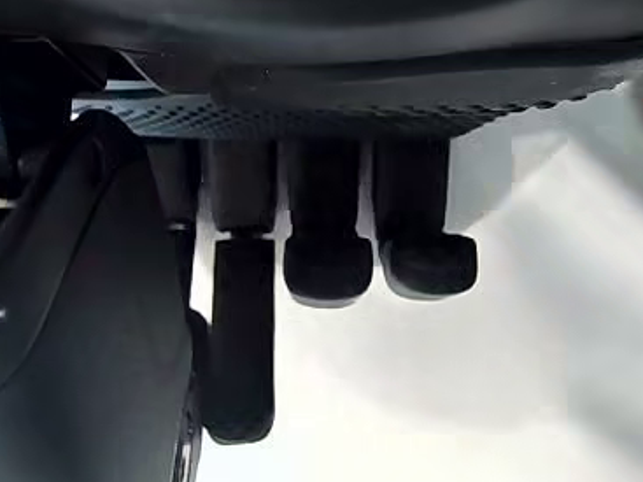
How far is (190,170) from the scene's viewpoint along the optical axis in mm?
122

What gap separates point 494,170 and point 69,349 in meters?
0.119

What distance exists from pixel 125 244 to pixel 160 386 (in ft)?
0.072

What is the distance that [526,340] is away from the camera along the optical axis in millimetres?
167

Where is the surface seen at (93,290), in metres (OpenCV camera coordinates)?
(-0.026, 0.006, 0.059)

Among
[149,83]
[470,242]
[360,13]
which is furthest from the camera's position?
[470,242]

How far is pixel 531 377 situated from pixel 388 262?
73 mm

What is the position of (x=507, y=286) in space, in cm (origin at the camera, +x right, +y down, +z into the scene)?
(5.2, 1.2, 16.2)

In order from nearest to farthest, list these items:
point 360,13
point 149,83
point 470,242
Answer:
1. point 360,13
2. point 149,83
3. point 470,242

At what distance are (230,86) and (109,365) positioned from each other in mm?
37

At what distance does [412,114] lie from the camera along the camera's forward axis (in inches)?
3.52

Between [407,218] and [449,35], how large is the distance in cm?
7.7

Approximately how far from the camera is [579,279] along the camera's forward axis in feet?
0.513

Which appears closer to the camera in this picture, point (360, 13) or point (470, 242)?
point (360, 13)

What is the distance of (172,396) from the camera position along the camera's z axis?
0.254 feet

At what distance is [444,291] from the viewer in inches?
4.82

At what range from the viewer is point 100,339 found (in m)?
0.061

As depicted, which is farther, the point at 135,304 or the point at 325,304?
the point at 325,304

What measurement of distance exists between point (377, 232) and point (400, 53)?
80 mm

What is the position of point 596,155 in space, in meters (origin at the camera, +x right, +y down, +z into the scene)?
(0.066, -0.021, 0.139)

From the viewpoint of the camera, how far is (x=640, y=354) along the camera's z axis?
0.162m

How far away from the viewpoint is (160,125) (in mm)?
96

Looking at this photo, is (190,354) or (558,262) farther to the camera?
(558,262)
